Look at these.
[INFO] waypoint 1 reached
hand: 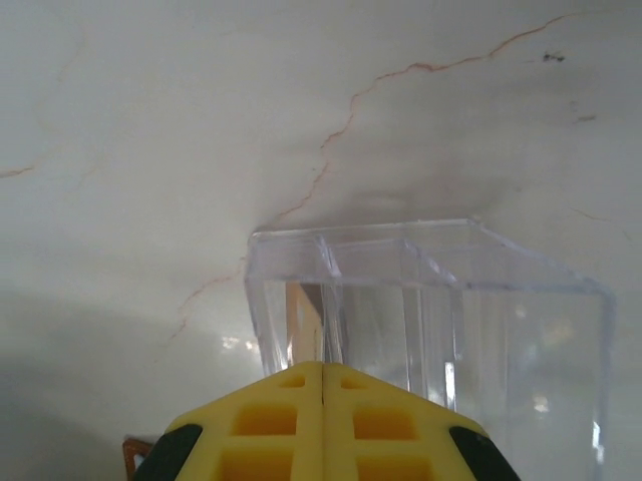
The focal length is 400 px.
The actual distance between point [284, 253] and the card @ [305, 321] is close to 3 centimeters.
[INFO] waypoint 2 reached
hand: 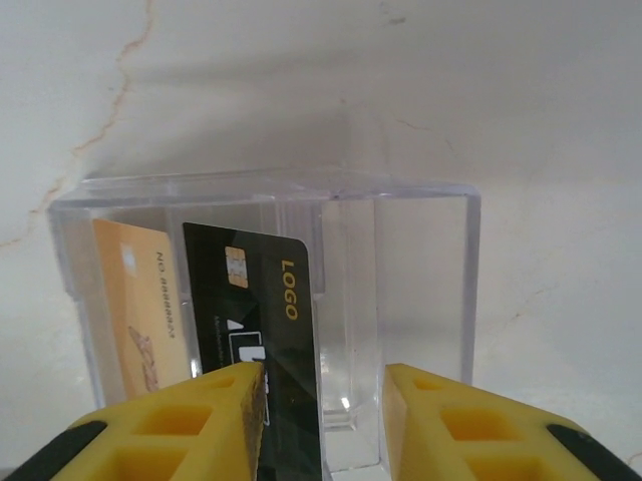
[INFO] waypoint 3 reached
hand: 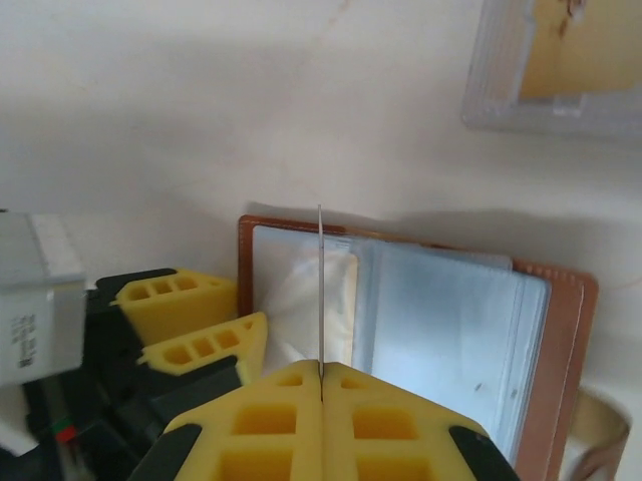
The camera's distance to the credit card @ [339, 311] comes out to 18 centimeters.
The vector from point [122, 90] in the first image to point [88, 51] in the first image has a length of 2 centimeters.
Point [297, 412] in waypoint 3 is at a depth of 7 centimeters.
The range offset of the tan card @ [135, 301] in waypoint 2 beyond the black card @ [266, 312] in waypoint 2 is 2 centimeters.
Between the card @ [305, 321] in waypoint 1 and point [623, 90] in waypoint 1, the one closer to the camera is point [623, 90] in waypoint 1.
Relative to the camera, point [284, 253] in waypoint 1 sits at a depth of 17 centimeters.
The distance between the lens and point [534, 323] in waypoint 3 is 14 centimeters.
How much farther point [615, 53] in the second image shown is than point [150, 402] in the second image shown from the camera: 6 centimeters.
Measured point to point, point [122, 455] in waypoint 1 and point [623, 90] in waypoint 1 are 31 centimeters apart.
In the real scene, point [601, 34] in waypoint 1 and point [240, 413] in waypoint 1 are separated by 15 centimeters, point to point.
